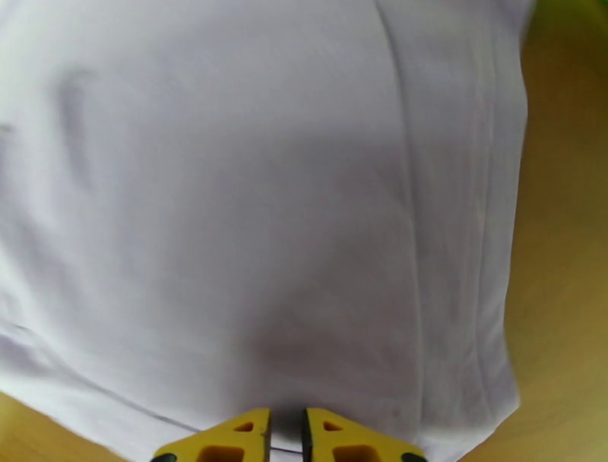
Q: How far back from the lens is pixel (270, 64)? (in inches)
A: 3.1 in
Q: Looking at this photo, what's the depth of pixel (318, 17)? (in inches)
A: 3.0 in
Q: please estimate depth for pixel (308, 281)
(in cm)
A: 9.1 cm
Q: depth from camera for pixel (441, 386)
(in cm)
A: 9.6 cm
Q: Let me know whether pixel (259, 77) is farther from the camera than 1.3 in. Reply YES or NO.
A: YES
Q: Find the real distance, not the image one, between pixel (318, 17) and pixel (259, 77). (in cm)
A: 2.7 cm
